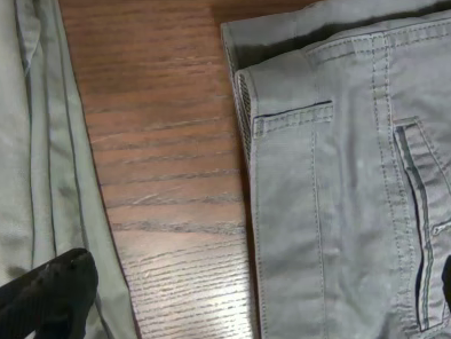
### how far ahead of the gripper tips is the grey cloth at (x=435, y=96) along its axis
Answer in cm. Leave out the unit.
14.2

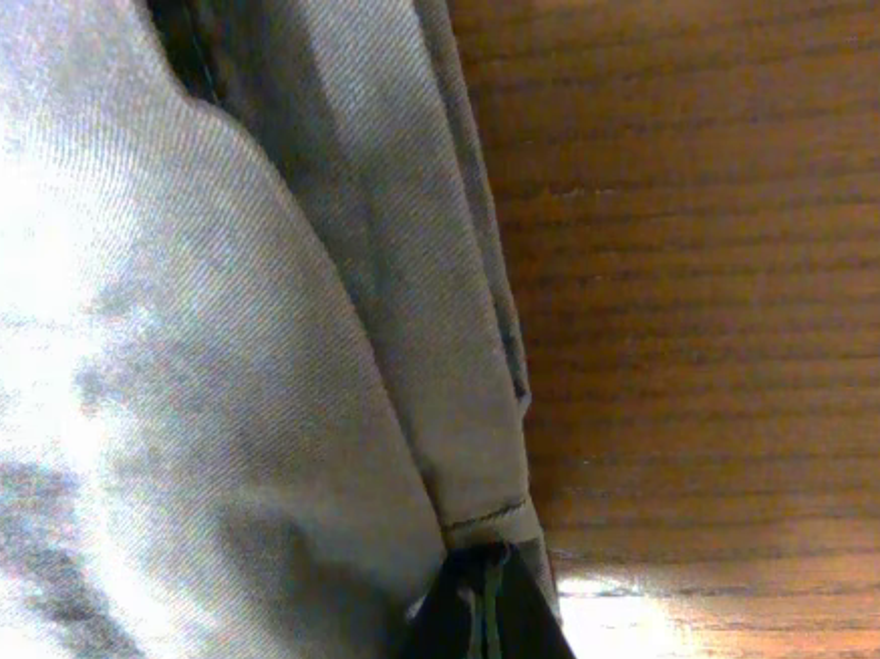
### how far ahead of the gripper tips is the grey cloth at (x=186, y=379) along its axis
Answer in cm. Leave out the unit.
0.9

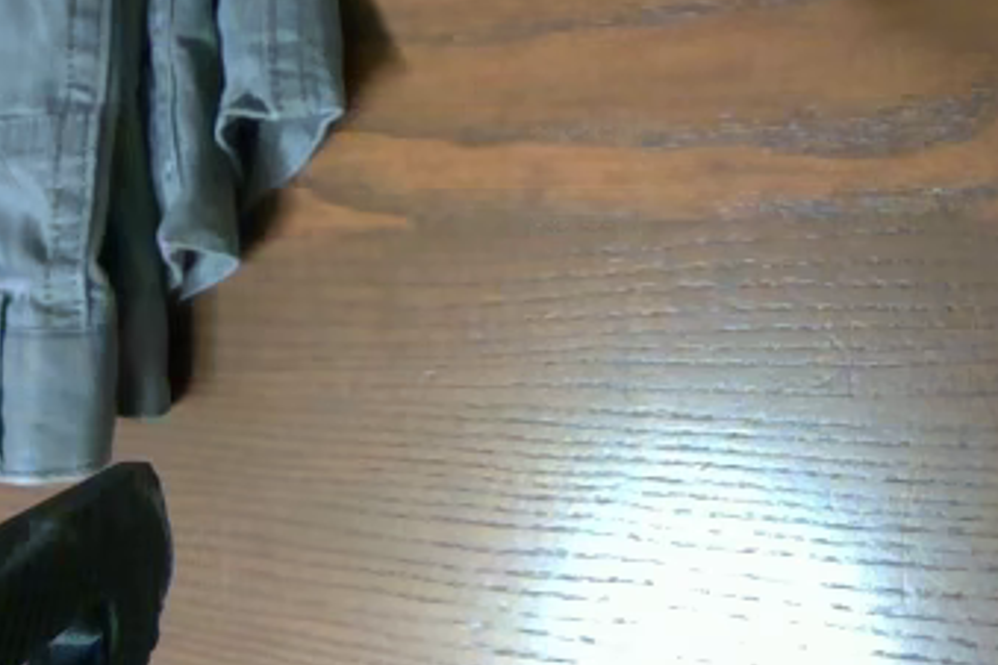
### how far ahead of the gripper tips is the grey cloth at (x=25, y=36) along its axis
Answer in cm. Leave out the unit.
19.4

